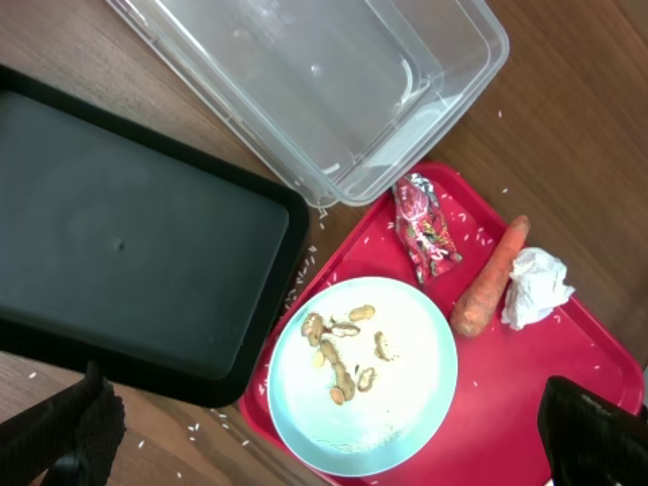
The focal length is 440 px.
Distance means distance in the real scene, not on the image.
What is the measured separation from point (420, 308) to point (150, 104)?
0.296 meters

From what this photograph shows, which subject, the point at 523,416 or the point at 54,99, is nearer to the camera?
the point at 54,99

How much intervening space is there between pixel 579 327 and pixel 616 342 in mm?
44

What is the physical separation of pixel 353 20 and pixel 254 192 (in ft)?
0.598

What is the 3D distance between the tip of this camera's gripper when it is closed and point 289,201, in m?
0.297

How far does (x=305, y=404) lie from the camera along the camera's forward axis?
0.399 metres

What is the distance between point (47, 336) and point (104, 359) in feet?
0.151

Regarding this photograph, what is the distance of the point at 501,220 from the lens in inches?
17.08

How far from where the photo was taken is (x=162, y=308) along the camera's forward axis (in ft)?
1.201

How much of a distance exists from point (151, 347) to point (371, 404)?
0.677 ft

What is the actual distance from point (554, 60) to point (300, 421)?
45.3 centimetres

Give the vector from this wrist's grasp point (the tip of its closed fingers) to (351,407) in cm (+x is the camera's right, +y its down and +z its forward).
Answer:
(2.6, 12.0, 31.5)

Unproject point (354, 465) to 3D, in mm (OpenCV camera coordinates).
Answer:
(29, 208, 407)

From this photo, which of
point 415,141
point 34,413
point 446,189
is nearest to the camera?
point 34,413

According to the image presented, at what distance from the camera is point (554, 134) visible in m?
0.468

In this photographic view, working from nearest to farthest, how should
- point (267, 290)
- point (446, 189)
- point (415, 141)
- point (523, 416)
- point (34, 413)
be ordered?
point (34, 413) → point (415, 141) → point (267, 290) → point (446, 189) → point (523, 416)

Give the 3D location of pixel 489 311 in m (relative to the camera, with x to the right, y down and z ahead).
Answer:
(0.156, 0.064, 0.411)

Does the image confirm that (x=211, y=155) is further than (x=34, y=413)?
Yes

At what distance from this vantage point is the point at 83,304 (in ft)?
1.148

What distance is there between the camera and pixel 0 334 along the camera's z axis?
0.330m

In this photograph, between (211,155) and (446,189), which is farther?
(446,189)

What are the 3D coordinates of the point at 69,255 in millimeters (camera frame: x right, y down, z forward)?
(-201, 10, 346)

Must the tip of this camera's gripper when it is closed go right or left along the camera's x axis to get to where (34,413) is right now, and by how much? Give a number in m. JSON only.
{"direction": "left", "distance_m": 0.049}

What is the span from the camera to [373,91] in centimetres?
40.8

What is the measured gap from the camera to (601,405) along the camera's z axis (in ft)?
0.247

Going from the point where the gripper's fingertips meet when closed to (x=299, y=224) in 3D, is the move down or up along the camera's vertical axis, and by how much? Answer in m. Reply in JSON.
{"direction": "up", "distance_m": 0.050}

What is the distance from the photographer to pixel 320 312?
1.299 ft
